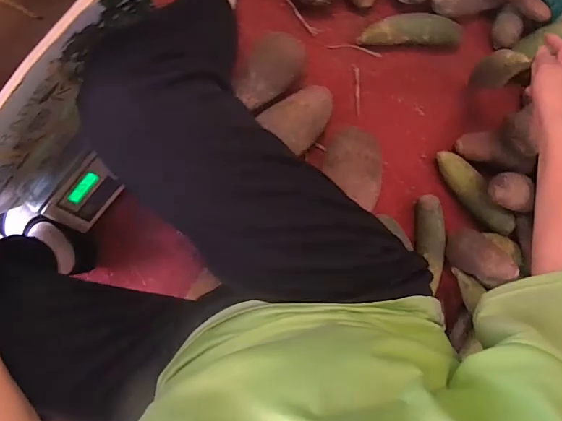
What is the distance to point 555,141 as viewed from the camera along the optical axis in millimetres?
390

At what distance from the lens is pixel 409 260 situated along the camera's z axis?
16.06 inches

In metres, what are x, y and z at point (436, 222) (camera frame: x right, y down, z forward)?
(0.262, 0.023, 0.719)

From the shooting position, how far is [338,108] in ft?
2.39

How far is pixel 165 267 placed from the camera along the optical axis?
0.76 metres

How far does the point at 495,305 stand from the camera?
32.0 centimetres

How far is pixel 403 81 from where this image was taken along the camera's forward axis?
0.72 m

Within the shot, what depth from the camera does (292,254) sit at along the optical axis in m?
0.36

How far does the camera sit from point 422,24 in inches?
26.07

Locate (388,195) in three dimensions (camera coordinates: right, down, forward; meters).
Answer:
(0.186, -0.024, 0.752)

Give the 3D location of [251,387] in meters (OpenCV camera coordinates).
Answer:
(-0.018, 0.121, 0.284)

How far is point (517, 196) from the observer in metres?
0.67
